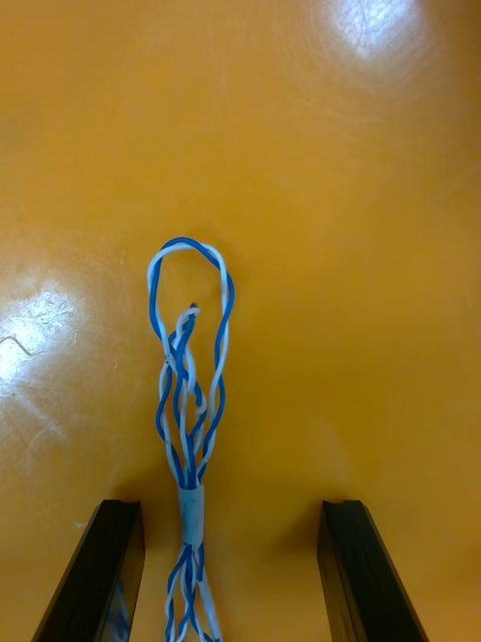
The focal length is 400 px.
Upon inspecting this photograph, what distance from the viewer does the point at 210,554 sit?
10.5 centimetres

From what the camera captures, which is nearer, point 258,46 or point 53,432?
point 258,46

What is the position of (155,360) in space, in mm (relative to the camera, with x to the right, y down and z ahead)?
(-18, 9, 92)

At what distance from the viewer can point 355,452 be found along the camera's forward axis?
0.10 m

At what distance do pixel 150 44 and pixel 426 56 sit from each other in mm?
54

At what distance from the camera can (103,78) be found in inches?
3.09

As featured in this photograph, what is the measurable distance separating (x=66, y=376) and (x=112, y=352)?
1.3 cm

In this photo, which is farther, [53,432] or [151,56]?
[53,432]

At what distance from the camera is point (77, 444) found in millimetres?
98

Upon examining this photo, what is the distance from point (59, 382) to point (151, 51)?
0.07 metres

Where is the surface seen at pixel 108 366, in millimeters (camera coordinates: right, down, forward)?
(-29, 11, 93)

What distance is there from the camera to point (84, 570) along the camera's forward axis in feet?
0.26

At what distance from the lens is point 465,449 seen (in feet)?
0.31

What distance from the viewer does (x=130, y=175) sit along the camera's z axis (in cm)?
8.3

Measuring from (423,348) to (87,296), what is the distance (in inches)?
3.03

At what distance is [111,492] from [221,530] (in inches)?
1.19

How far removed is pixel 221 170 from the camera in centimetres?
8.2

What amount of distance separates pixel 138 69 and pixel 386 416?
0.305 ft

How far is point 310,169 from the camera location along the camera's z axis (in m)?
0.08

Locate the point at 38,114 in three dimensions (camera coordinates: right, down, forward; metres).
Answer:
(-0.040, -0.042, 0.080)
